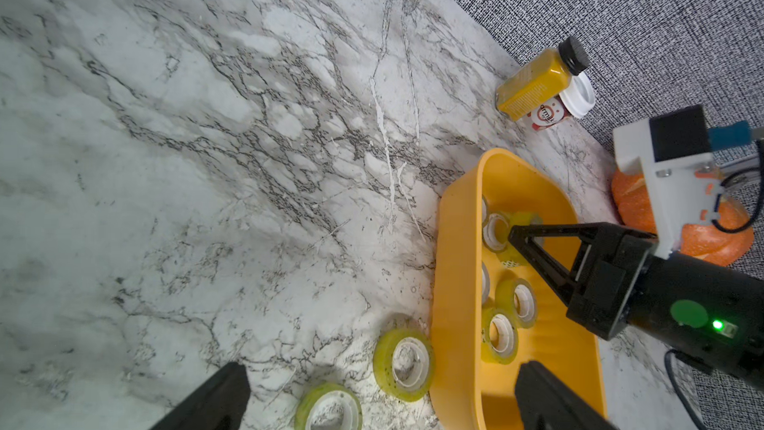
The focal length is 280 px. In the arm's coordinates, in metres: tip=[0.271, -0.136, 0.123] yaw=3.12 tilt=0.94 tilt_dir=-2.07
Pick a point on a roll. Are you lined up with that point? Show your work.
Roll: at (403, 354)
Going straight down, the gripper lands at: (286, 347)
Offset right in the picture ≈ 0.093 m
Offset up in the picture ≈ -0.008 m
Picture right, in the arm's axes = (cos(yaw), sin(yaw)) = (cos(3.12), sin(3.12)) = (-1.000, 0.022)
Picture up, in the arm's axes = (-sin(yaw), cos(yaw)) = (-0.022, -1.000)
Move = offset right * picture right + offset up * picture up = 0.093 * (-1.000, 0.022) + (-0.008) * (-0.022, -1.000) = (-0.093, 0.010) m
New position = tip + move = (0.271, -0.136) + (-0.093, 0.010) = (0.178, -0.126) m
Length of the move = sqrt((-0.093)^2 + 0.010^2) = 0.094 m
Lined up (within 0.02 m)? 0.094 >= 0.02, so no
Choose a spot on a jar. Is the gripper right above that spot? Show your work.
Jar: at (575, 101)
Going straight down, the gripper lands at: (286, 347)
Offset right in the picture ≈ 0.326 m
Offset up in the picture ≈ 0.269 m
Picture right, in the arm's axes = (cos(yaw), sin(yaw)) = (cos(3.12), sin(3.12)) = (-1.000, 0.022)
Picture up, in the arm's axes = (-sin(yaw), cos(yaw)) = (-0.022, -1.000)
Move = offset right * picture right + offset up * picture up = 0.326 * (-1.000, 0.022) + 0.269 * (-0.022, -1.000) = (-0.332, -0.262) m
New position = tip + move = (0.271, -0.136) + (-0.332, -0.262) = (-0.061, -0.398) m
Length of the move = sqrt((-0.332)^2 + (-0.262)^2) = 0.423 m
Lined up (within 0.02 m)? 0.423 >= 0.02, so no
